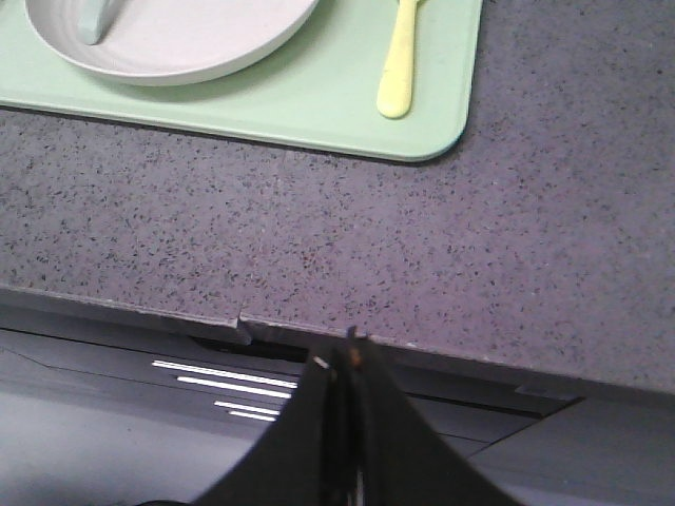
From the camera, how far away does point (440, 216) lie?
31.1cm

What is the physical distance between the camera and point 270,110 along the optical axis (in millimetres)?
352

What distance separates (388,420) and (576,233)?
258 millimetres

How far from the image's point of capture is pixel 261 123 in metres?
0.346

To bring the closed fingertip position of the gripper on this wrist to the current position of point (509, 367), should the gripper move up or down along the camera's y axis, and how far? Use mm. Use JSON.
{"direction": "down", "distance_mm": 34}

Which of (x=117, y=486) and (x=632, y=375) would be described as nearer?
(x=632, y=375)

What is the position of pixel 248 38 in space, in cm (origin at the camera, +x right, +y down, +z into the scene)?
(-6.3, -14.7, 38.1)

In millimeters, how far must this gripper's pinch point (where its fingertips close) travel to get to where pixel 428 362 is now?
183

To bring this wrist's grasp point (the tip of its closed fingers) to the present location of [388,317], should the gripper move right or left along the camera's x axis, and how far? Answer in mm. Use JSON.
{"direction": "right", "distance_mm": 27}

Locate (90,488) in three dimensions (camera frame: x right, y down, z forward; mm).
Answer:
(-469, 477, 1008)

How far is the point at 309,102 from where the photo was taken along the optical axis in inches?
13.90

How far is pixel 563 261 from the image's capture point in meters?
0.294

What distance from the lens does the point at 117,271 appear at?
1.007 feet

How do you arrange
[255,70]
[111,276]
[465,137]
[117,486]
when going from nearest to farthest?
[111,276] < [465,137] < [255,70] < [117,486]

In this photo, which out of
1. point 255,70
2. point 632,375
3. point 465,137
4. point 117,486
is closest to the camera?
point 632,375

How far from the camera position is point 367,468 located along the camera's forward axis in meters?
0.069

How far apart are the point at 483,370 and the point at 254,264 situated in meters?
0.142

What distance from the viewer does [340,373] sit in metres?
0.097

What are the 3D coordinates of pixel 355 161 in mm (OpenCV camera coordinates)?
(14, -51, 332)

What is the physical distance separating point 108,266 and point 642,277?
30.3cm

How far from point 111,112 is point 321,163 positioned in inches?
5.81

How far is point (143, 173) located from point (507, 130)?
0.236 meters

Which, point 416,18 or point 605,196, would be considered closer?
point 605,196

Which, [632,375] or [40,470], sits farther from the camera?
[40,470]

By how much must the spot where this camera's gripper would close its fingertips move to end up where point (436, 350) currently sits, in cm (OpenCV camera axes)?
(5.1, 2.6, 15.9)

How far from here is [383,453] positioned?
0.235 ft

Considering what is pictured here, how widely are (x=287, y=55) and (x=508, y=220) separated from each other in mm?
194
